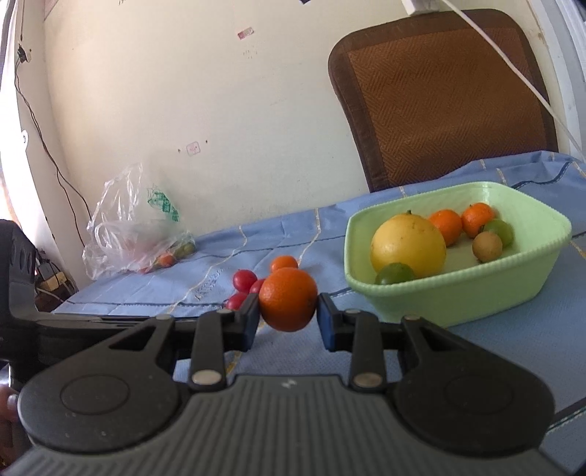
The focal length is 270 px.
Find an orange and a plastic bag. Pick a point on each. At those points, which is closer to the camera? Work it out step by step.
Orange: pixel (288, 296), depth ≈ 13.5 cm
Plastic bag: pixel (135, 230), depth ≈ 52.4 cm
Depths: 13.5 < 52.4
Answer: orange
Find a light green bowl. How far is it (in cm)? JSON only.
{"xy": [468, 290], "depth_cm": 13.3}
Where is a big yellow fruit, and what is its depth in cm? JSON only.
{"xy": [407, 238], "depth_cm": 18.9}
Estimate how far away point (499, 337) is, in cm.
12.7
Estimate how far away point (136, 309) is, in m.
0.37
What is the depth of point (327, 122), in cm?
43.9
